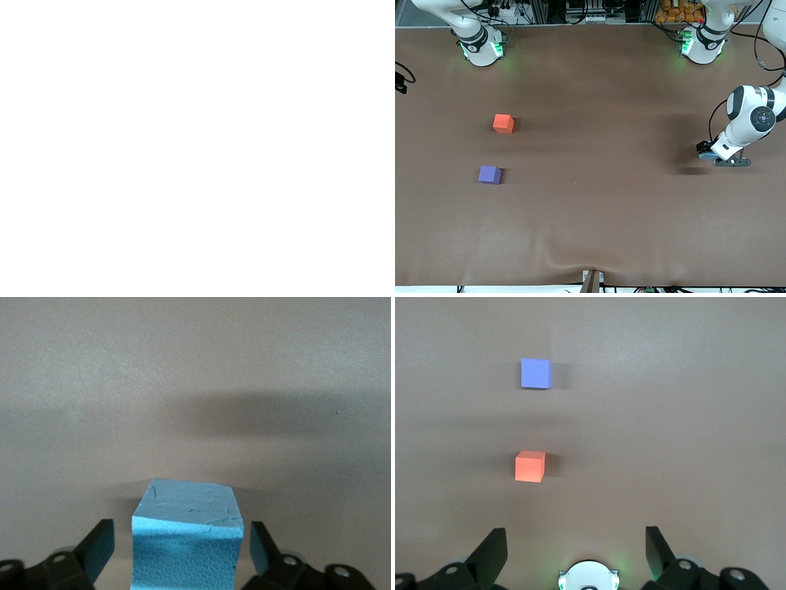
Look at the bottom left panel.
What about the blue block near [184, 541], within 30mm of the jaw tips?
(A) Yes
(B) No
(B)
